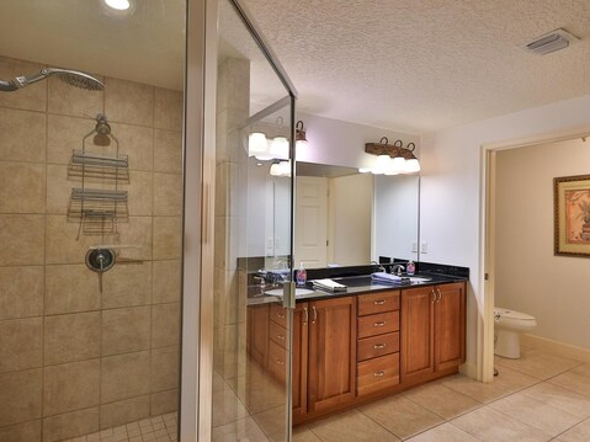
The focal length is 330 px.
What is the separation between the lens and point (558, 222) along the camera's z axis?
11.8ft

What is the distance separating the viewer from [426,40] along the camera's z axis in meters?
1.70

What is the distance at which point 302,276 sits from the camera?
2.65m

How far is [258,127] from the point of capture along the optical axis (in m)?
1.63

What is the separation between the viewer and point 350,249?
10.2 feet

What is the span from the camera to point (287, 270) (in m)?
1.80

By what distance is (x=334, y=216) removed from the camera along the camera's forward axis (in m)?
2.98

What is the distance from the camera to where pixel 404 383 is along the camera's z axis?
271 cm

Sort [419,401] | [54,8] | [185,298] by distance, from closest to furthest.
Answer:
[185,298], [54,8], [419,401]

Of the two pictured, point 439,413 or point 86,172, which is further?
point 439,413

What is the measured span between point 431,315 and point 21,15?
10.7 feet

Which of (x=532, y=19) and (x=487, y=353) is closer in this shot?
(x=532, y=19)

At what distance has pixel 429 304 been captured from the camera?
2.85 meters

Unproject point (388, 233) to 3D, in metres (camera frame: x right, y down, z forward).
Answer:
(0.93, 0.12, 3.36)

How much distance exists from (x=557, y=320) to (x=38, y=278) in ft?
15.1

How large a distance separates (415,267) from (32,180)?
3206 mm

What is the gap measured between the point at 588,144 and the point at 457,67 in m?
2.41

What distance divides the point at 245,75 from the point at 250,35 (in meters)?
0.17

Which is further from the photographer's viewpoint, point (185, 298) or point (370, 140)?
point (370, 140)

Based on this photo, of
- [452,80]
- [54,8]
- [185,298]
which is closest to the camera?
[185,298]

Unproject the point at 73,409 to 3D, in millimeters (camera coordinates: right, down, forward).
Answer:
(-1254, 1064, 1831)

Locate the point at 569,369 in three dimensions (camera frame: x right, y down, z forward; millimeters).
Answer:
(2583, 1405, 3197)

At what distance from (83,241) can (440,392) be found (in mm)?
2856
